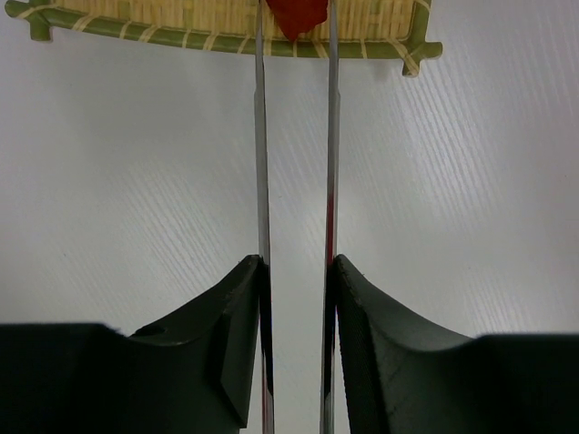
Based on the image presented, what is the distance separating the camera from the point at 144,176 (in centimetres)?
23.5

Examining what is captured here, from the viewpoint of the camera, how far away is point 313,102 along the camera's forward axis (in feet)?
0.72

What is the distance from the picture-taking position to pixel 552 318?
269mm

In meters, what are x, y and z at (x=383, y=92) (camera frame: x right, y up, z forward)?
(0.058, 0.076, 0.216)

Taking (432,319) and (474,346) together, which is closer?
(474,346)

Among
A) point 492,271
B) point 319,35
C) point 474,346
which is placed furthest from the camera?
point 492,271

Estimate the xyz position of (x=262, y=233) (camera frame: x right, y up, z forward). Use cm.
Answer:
(-1.8, -1.1, 24.4)

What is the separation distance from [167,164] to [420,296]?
20.3 cm

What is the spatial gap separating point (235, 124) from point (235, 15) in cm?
6.0

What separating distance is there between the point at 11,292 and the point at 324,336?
0.777 feet

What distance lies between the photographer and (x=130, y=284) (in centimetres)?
26.2

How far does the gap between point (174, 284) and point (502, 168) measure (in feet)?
0.79

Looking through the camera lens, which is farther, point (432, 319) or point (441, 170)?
point (432, 319)

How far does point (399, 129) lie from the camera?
0.733ft

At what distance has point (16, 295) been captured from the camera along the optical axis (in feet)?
0.88

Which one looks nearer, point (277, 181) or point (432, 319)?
point (277, 181)

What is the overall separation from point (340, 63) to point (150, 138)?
127 millimetres

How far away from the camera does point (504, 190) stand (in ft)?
0.77

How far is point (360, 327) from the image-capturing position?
7.7cm

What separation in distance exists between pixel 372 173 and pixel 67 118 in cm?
19.7

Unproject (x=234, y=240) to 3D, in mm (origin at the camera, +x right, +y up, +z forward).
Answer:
(-38, -17, 250)

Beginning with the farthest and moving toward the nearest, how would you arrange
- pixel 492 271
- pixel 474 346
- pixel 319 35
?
pixel 492 271, pixel 319 35, pixel 474 346

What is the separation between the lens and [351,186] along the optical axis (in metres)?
0.24
